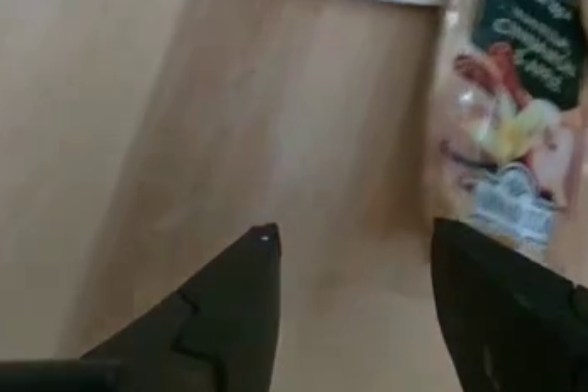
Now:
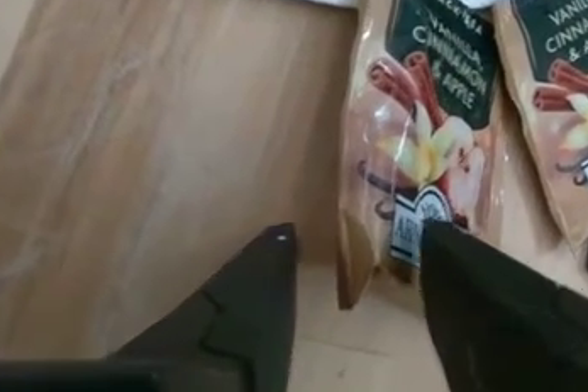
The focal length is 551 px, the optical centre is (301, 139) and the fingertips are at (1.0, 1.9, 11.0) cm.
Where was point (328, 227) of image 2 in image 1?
[414, 198]
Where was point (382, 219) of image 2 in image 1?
[464, 191]
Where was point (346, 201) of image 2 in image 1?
[430, 175]
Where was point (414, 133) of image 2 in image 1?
[497, 115]
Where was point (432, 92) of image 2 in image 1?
[516, 78]
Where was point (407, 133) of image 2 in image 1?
[491, 115]
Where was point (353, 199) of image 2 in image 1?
[436, 174]
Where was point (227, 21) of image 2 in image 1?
[327, 25]
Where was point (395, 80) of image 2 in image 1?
[479, 68]
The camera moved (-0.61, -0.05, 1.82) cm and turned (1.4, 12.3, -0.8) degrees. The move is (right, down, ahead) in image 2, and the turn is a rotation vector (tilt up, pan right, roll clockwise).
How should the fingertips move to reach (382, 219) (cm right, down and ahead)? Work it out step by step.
Match in image 1: (464, 191)
Lens distortion: small
Corrected for the turn = (464, 191) rotated by (-1.4, -12.3, 0.8) degrees = (341, 204)
Shift in x = 341 - 382 = -41 px
Pixels from centre = 341 - 301 = 40 px
Depth = (focal length × move right - pixels from centre × move ahead) / shift = (551 × (-0.61) - 40 × 1.82) / (-41) = (-336.11 - 72.8) / (-41) = -408.91 / (-41) = 10.0 cm
Right of the camera = (x - centre x) × depth / focal length = (382 - 301) × 10.0 / 551 = 1.5 cm
Down from the camera = (y - centre y) × depth / focal length = (219 - 139) × 10.0 / 551 = 1.5 cm
From the fingertips = (right, down, depth) - fingertips = (1.5, 1.5, 10.0) - (1.0, 1.9, 11.0) = (0.5, -0.4, -1.0) cm
Between the fingers? yes
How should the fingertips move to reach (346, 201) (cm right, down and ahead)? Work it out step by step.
Match in image 1: (430, 175)
Lens distortion: small
Corrected for the turn = (430, 175) rotated by (-1.4, -12.3, 0.8) degrees = (309, 188)
Shift in x = 309 - 346 = -37 px
Pixels from centre = 309 - 301 = 8 px
Depth = (focal length × move right - pixels from centre × move ahead) / shift = (551 × (-0.61) - 8 × 1.82) / (-37) = (-336.11 - 14.56) / (-37) = -350.67 / (-37) = 9.5 cm
Right of the camera = (x - centre x) × depth / focal length = (346 - 301) × 9.5 / 551 = 0.8 cm
Down from the camera = (y - centre y) × depth / focal length = (201 - 139) × 9.5 / 551 = 1.1 cm
From the fingertips = (right, down, depth) - fingertips = (0.8, 1.1, 9.5) - (1.0, 1.9, 11.0) = (-0.2, -0.8, -1.5) cm
Between the fingers? maybe
